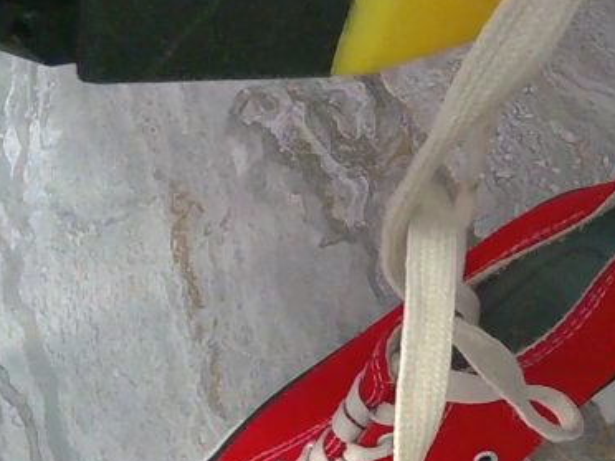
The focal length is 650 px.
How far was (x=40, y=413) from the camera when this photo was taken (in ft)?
1.118

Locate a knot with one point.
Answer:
[435, 204]

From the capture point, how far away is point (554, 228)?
0.636 feet

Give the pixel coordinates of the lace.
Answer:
[427, 336]

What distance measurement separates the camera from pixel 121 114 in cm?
37.9

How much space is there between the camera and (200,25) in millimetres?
84

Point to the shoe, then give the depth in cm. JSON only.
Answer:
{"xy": [576, 336], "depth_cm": 18.6}

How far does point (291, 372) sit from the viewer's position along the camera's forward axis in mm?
284

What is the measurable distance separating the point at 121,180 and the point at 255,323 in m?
0.119

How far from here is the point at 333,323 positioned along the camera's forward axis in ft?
0.926

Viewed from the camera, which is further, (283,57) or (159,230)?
(159,230)

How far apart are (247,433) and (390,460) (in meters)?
0.069

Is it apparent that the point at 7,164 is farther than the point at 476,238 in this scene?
Yes

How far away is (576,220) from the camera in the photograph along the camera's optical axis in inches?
7.48

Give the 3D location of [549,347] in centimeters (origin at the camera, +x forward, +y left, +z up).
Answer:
(18.6, -7.3, -3.5)

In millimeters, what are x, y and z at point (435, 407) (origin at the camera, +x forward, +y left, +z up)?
(95, -19, -27)

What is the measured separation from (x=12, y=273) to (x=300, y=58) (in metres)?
0.339

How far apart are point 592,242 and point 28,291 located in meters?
0.300

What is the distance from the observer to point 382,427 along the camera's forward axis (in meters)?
0.201

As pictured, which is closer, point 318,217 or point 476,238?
point 476,238
